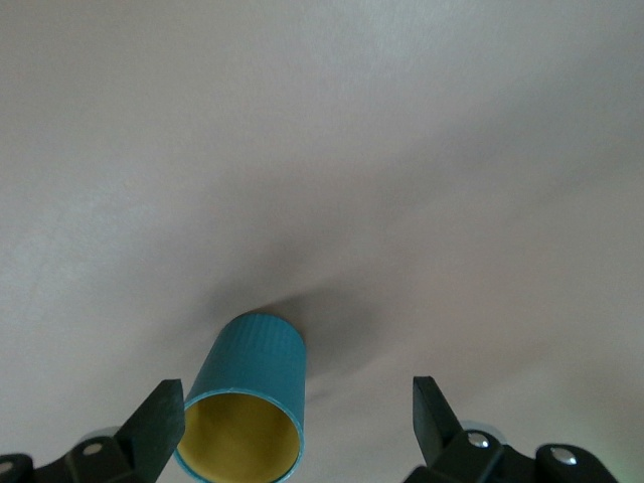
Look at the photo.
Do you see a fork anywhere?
Nope.
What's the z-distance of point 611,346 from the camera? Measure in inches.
Around 12.4 inches.
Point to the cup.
247,403
